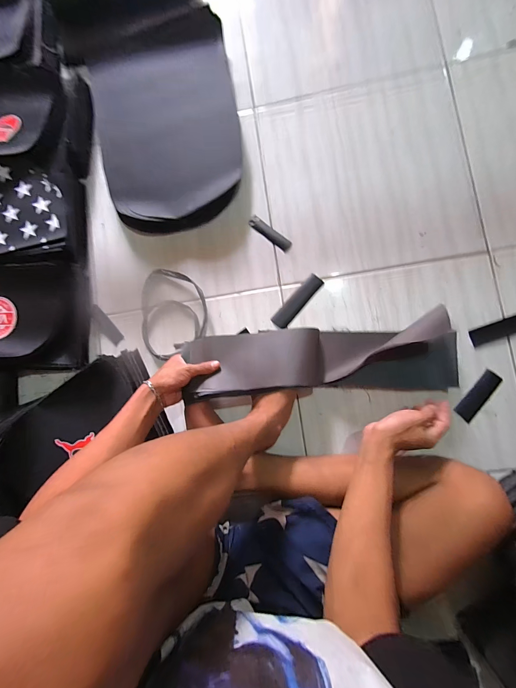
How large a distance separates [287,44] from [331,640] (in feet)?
3.246

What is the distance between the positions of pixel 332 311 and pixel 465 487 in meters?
0.349

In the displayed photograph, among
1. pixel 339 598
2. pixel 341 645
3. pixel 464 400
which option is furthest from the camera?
pixel 464 400

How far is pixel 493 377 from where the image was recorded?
0.529 meters

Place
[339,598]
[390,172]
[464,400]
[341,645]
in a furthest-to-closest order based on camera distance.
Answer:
[390,172] → [464,400] → [339,598] → [341,645]

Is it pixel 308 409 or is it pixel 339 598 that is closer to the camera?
pixel 339 598

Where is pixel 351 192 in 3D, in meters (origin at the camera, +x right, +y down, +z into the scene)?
(0.192, -0.309, 0.591)

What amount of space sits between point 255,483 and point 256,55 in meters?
0.872

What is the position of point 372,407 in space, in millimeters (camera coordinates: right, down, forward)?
(216, 120, 545)

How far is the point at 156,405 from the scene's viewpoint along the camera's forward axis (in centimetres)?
46.6

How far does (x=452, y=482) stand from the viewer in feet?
1.412

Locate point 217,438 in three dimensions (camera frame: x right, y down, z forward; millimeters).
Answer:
(-42, 97, 298)

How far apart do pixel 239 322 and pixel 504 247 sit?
0.522m

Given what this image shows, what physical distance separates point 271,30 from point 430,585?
3.442 ft

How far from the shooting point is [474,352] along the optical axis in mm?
535

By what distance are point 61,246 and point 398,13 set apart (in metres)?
0.850

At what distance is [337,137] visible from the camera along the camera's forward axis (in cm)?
59.9

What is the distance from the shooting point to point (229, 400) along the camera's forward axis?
585 mm

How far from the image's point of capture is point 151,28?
619 millimetres

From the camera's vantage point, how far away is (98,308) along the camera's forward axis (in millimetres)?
625

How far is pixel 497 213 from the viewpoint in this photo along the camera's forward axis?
1.836 feet

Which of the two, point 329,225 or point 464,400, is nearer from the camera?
point 464,400

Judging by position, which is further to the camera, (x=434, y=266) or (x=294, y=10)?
(x=294, y=10)
